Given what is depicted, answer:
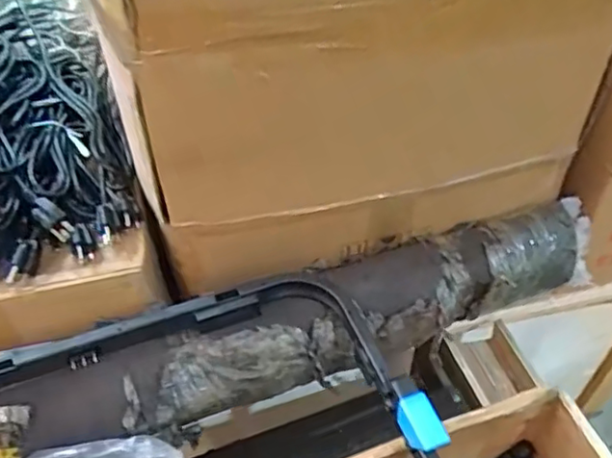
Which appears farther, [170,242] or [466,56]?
[170,242]

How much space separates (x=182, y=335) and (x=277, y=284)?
11.9cm

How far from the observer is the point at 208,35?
53.5 cm

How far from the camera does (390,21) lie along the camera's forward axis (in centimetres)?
56.3

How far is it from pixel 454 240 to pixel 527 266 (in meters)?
0.103

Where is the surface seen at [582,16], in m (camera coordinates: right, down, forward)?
(0.280, -0.213, 0.618)

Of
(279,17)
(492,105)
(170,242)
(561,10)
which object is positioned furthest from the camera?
(170,242)

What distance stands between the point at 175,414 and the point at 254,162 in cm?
28.9

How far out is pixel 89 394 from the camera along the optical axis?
0.664 meters

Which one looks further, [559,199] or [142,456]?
[559,199]

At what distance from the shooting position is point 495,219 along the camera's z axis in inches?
32.17

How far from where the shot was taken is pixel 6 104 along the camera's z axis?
2.606 ft

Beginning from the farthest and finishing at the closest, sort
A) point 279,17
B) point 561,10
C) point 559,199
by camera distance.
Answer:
point 559,199 > point 561,10 > point 279,17

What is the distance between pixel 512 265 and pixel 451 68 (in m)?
0.283

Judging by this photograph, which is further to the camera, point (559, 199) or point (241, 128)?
point (559, 199)

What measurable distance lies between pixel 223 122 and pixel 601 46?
41.0 centimetres

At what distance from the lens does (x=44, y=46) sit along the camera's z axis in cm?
93.0

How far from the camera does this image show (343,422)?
2.830 feet

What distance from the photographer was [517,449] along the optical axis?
0.723 meters

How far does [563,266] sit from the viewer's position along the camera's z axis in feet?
2.655

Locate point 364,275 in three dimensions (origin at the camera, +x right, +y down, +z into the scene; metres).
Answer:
(0.072, 0.057, 0.742)

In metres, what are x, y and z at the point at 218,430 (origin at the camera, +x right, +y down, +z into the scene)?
(-0.149, 0.349, 1.059)

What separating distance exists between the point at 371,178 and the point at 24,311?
0.400 m
